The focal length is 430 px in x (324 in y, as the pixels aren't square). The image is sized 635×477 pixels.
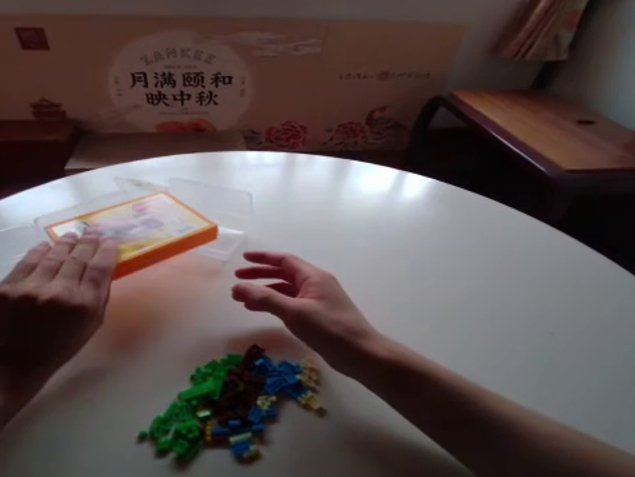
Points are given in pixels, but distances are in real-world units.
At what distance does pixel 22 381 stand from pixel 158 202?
0.727ft

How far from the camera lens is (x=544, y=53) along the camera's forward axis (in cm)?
185.3

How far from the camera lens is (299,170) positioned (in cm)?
241.1

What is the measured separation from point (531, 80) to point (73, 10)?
1.936 metres

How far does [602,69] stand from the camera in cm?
172.6

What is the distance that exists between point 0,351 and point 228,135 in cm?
180.1

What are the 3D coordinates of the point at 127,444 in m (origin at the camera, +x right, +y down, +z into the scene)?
(-0.130, 0.185, 0.292)

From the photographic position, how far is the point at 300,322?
0.308 meters

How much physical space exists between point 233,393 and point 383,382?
111 mm

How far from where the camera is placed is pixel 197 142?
6.101ft

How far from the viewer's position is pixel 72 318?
0.907 ft

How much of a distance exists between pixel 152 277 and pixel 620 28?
2.053 meters

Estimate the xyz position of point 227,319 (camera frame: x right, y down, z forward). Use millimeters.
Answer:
(-83, 98, 393)

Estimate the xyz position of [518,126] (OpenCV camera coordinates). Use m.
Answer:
(0.667, -0.505, 1.521)

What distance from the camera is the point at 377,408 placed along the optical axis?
0.345 metres

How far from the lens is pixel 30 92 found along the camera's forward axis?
1.536 metres

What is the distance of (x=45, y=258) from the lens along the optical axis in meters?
0.299
